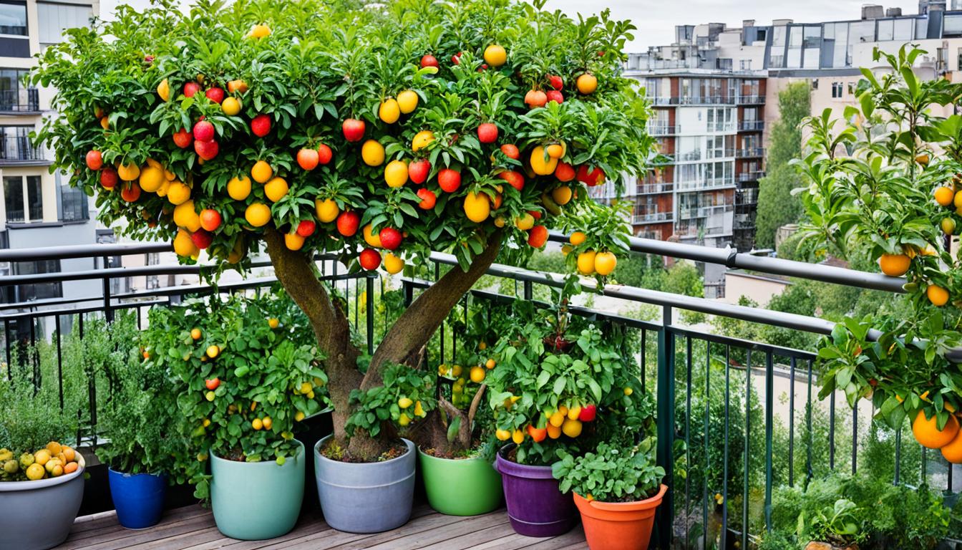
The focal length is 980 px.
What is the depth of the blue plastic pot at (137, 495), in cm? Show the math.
Opposite edges: (137, 473), (137, 529)
True span ≈ 16.7 cm
Span in pixels = 529 − 473 = 56 px
Depth = focal length × true span ÷ span in pixels = 980 × 16.7 ÷ 56 = 292.2 cm
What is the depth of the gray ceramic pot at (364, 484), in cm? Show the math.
Opposite edges: (315, 484), (415, 484)
True span ≈ 29.1 cm
Span in pixels = 415 − 315 = 100 px
Depth = focal length × true span ÷ span in pixels = 980 × 29.1 ÷ 100 = 285.2 cm
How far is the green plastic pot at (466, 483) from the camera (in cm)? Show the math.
Opposite edges: (423, 483), (501, 483)
True span ≈ 23.9 cm
Span in pixels = 501 − 423 = 78 px
Depth = focal length × true span ÷ span in pixels = 980 × 23.9 ÷ 78 = 300.3 cm
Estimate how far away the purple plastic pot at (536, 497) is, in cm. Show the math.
Opposite edges: (509, 444), (533, 537)
True span ≈ 27.6 cm
Span in pixels = √((533 − 509)² + (537 − 444)²) = 96 px
Depth = focal length × true span ÷ span in pixels = 980 × 27.6 ÷ 96 = 281.8 cm
